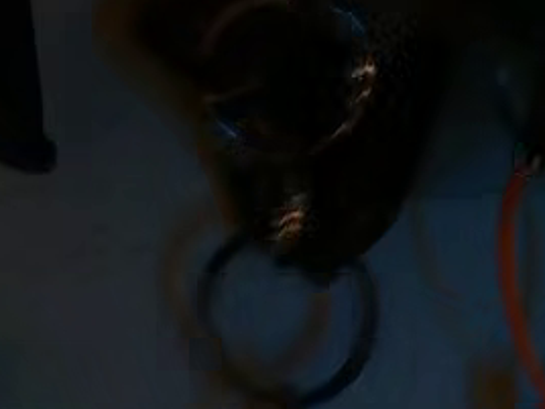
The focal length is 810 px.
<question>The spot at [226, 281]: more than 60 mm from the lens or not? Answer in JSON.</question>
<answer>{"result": true}</answer>
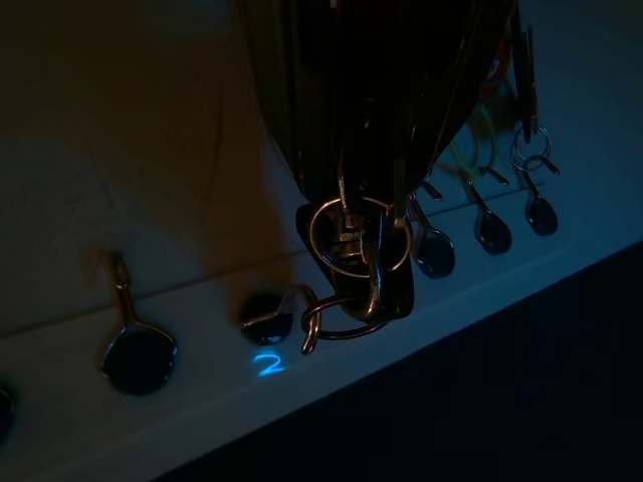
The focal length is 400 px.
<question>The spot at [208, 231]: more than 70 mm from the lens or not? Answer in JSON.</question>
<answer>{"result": true}</answer>
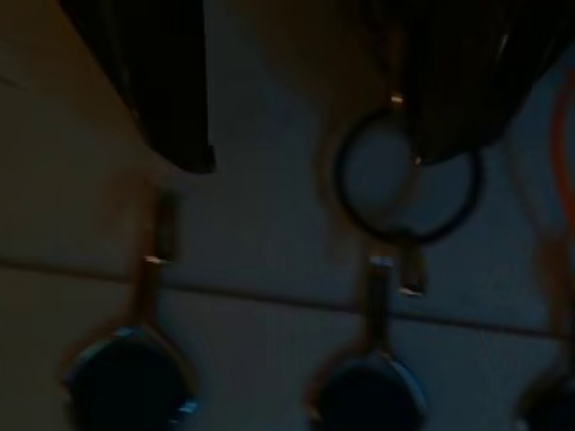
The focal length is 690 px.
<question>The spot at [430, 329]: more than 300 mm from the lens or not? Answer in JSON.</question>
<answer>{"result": false}</answer>
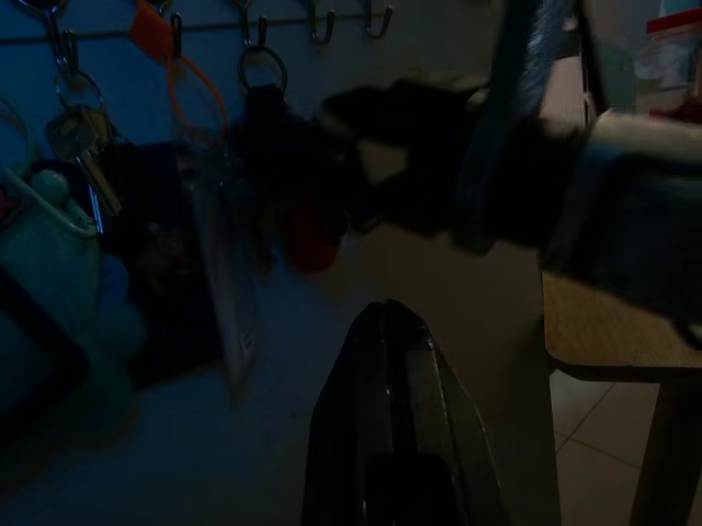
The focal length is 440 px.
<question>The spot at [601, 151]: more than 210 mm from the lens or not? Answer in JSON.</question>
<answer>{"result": false}</answer>
